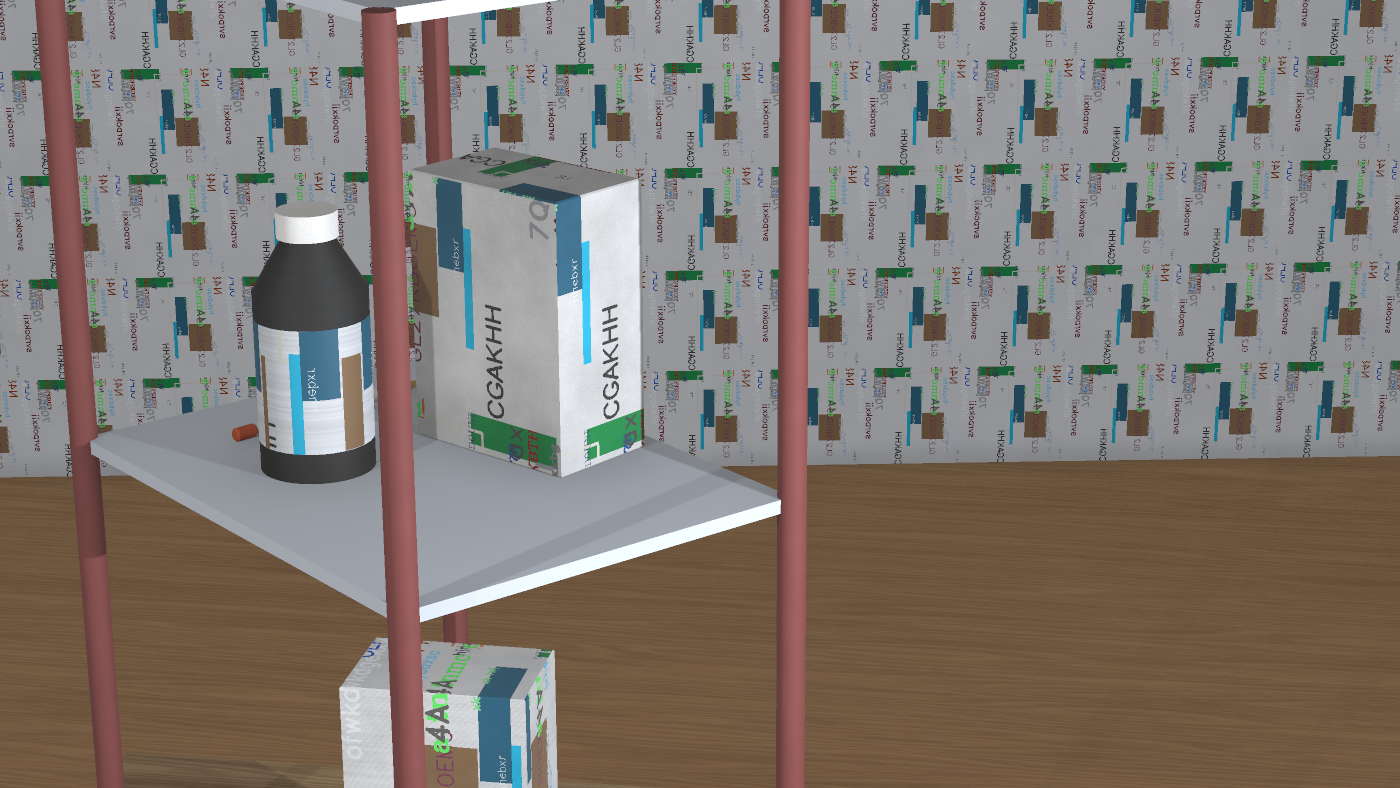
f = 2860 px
[request] The point at <913, 635> vs the point at <800, 734>: is the first one farther from the camera? (Y/N)
[reply] Y
[request] Give me the depth of the point at <764, 357>. Use m. Reply in plain English.
[reply] Looks like 4.28 meters.
[request] Find the real distance, not the image one, between the box near <528, 309> and the bottle near <313, 353>. Use m. Reply in plain English.
[reply] ~0.10 meters
[request] how far is the point at <1267, 647> from the point at <507, 756> in real life
Use m. Reply in plain English.
[reply] Around 2.41 meters.
